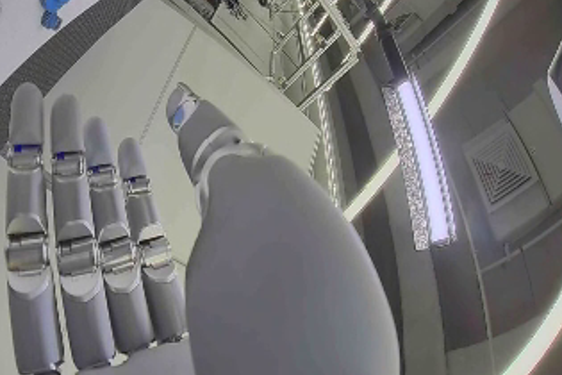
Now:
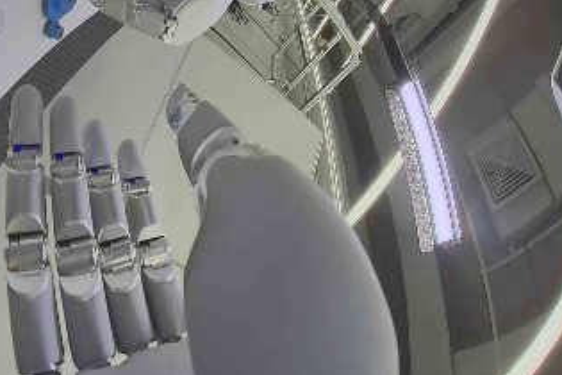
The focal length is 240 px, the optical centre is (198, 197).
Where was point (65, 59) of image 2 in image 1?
[63, 51]
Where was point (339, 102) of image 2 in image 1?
[337, 100]
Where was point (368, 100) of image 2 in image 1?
[365, 99]
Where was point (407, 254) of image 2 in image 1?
[403, 253]
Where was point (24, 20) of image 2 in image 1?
[22, 10]
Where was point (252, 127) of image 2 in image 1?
[250, 124]
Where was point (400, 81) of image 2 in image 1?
[398, 79]
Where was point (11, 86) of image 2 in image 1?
[9, 77]
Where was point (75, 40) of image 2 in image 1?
[73, 31]
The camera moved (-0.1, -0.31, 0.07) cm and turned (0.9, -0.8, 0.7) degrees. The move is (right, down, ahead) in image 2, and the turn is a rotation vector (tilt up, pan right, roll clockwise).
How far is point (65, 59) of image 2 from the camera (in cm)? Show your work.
Match in image 1: (63, 51)
Lens distortion: too large to triangulate
Depth by eye ≈ 35.5 cm
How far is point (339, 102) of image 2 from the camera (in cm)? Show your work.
Match in image 1: (337, 100)
Lens distortion: too large to triangulate
Depth by eye ≈ 257.6 cm
